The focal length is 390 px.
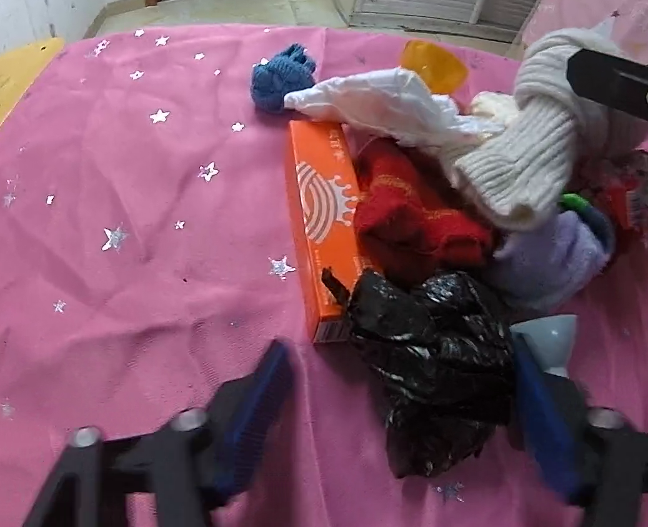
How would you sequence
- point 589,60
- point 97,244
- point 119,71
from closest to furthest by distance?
1. point 589,60
2. point 97,244
3. point 119,71

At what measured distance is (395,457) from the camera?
102 millimetres

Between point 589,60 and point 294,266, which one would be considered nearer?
point 589,60

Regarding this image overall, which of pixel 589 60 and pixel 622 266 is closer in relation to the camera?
pixel 589 60

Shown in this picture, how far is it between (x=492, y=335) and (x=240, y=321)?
85 millimetres

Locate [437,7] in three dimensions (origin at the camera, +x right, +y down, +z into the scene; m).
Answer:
(0.566, -1.422, 1.721)

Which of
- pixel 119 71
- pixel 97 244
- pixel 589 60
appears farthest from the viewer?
pixel 119 71

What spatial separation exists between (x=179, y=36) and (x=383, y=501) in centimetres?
29.9

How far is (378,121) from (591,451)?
0.13 metres

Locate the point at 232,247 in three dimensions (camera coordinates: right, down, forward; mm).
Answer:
(-37, -6, 152)

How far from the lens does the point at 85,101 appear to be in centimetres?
19.2

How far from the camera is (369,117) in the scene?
0.14m

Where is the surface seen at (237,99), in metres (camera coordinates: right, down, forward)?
(-0.052, -0.091, 0.200)

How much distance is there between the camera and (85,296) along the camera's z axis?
133mm

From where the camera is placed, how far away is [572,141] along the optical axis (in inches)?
4.55

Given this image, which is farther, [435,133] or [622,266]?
[622,266]

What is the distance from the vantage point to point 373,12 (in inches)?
67.70

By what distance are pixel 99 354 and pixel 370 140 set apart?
0.441 feet

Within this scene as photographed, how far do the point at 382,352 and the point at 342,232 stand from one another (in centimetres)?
4.3

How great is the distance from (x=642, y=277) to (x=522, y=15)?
2.51m

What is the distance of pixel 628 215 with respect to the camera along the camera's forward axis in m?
0.12

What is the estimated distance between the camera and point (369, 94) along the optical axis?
4.99 inches

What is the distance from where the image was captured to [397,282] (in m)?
0.12
